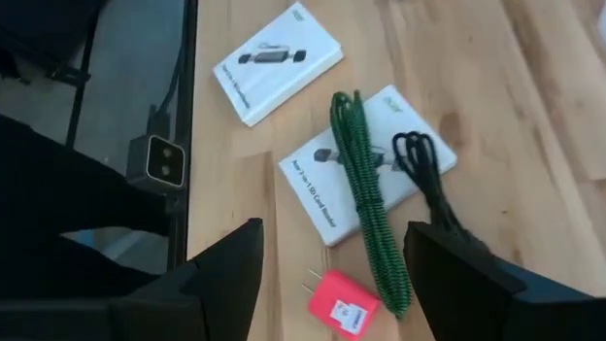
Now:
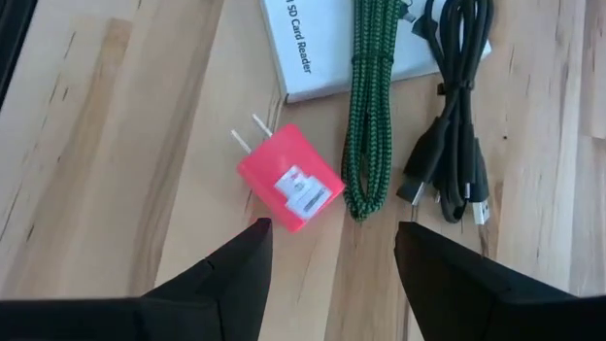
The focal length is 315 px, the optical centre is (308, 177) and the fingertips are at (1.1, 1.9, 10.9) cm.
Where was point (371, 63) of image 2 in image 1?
[368, 209]
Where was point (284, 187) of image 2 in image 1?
[336, 315]
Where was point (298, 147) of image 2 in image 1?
[337, 285]
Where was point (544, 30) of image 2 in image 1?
[503, 113]
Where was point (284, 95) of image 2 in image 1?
[325, 245]
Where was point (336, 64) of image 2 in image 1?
[349, 214]
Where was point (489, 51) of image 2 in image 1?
[454, 158]
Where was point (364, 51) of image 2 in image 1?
[361, 202]
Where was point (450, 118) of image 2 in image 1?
[437, 222]
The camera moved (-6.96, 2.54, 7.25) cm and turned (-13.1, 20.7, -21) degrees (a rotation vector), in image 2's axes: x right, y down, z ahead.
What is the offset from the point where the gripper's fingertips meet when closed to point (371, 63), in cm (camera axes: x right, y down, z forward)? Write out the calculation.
Same point in image 1: (368, 209)
Lens distortion: small
Corrected for the turn = (368, 209) rotated by (13.1, -20.7, 21) degrees = (253, 136)
Disparity in x = 253 - 371 = -118 px
Pixels from centre = 253 - 308 = -55 px
Depth = (focal length * move right - pixels from centre * move ahead) / disparity = (315 * (-6.96) - (-55) * 7.25) / (-118) = (-2192.4 - (-398.75)) / (-118) = -1793.65 / (-118) = 15.2 cm
Right of the camera = (x - centre x) * depth / focal length = (371 - 308) * 15.2 / 315 = 3.0 cm
Down from the camera = (y - centre y) * depth / focal length = (63 - 177) * 15.2 / 315 = -5.5 cm
Offset = (right, down, depth) - fingertips = (3.0, -5.5, 15.2) - (1.1, 1.9, 10.9) = (1.9, -7.4, 4.3) cm
Between the fingers? no
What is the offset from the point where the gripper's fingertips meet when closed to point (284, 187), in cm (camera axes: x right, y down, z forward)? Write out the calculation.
Same point in image 1: (336, 315)
Lens distortion: small
Corrected for the turn = (336, 315) rotated by (13.1, -20.7, 21) degrees = (185, 222)
Disparity in x = 185 - 284 = -99 px
Pixels from centre = 185 - 308 = -123 px
Depth = (focal length * move right - pixels from centre * move ahead) / disparity = (315 * (-6.96) - (-123) * 7.25) / (-99) = (-2192.4 - (-891.75)) / (-99) = -1300.65 / (-99) = 13.1 cm
Right of the camera = (x - centre x) * depth / focal length = (284 - 308) * 13.1 / 315 = -1.0 cm
Down from the camera = (y - centre y) * depth / focal length = (187 - 177) * 13.1 / 315 = 0.4 cm
Offset = (right, down, depth) - fingertips = (-1.0, 0.4, 13.1) - (1.1, 1.9, 10.9) = (-2.1, -1.5, 2.2) cm
Between the fingers? no
